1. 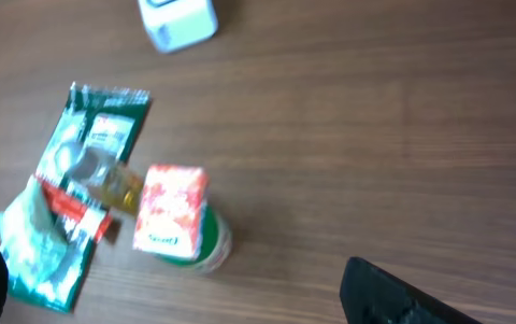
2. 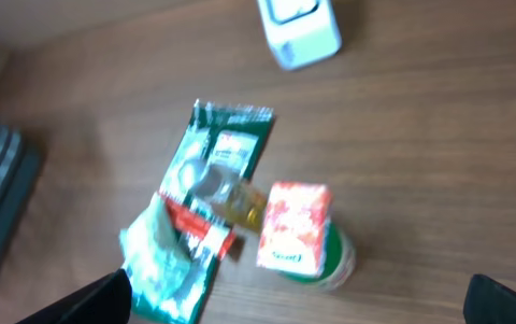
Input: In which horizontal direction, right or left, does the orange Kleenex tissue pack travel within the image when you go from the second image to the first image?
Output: Left.
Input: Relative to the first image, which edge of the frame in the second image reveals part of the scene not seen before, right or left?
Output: Left.
